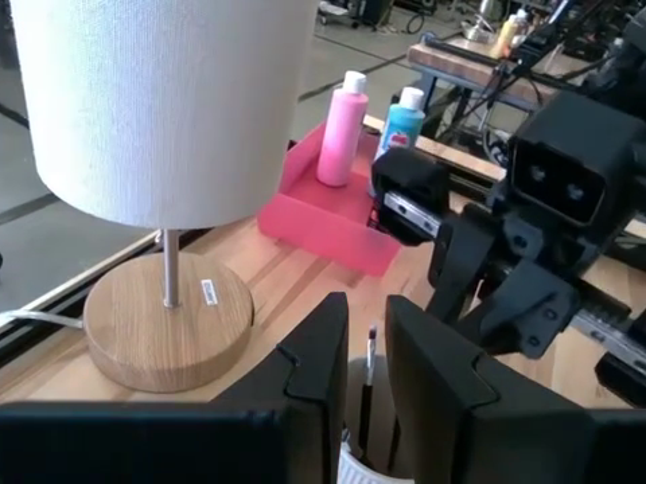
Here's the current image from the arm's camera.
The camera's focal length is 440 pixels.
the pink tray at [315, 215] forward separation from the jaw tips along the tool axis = 38.1 cm
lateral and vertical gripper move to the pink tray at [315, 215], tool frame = Left: 2.6 cm, down: 8.2 cm
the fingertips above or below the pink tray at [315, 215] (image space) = Below
